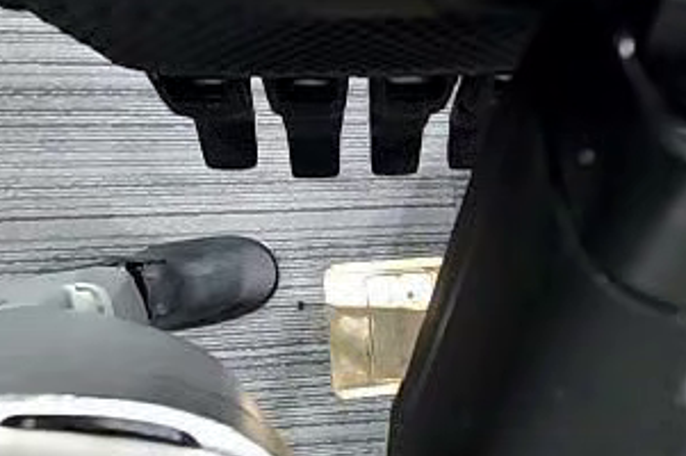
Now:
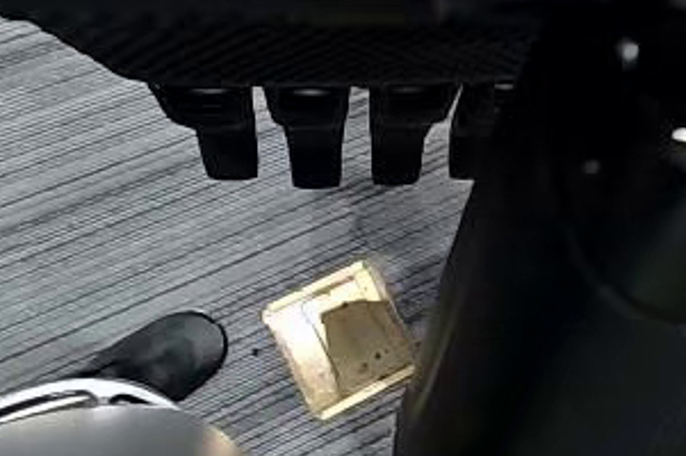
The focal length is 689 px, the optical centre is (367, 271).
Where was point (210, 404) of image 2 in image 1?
[236, 339]
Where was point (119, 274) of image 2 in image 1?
[199, 176]
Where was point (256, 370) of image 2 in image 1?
[295, 323]
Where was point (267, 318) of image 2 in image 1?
[326, 276]
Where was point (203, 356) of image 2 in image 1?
[250, 289]
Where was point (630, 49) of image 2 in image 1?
on the gripper
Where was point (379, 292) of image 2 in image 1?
hidden
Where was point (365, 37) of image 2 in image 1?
on the gripper
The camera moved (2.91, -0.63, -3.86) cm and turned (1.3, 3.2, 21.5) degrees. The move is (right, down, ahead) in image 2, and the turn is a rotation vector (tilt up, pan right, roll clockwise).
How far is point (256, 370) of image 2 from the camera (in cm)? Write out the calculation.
In image 1: (295, 323)
Lens distortion: small
Corrected for the turn = (295, 323) rotated by (-1.3, -3.2, -21.5) degrees = (284, 369)
Shift in x = 284 - 256 = 28 px
Pixels from centre = 284 - 367 = -83 px
Depth = (focal length * move right - pixels from centre * move ahead) / shift = (689 * 2.91 - (-83) * (-3.86)) / 28 = (2004.99 - 320.38) / 28 = 1684.61 / 28 = 60.2 cm
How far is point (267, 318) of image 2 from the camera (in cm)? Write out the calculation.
In image 1: (326, 276)
Lens distortion: small
Corrected for the turn = (326, 276) rotated by (-1.3, -3.2, -21.5) degrees = (296, 313)
Shift in x = 296 - 267 = 29 px
Pixels from centre = 296 - 367 = -71 px
Depth = (focal length * move right - pixels from centre * move ahead) / shift = (689 * 2.91 - (-71) * (-3.86)) / 29 = (2004.99 - 274.06) / 29 = 1730.93 / 29 = 59.7 cm
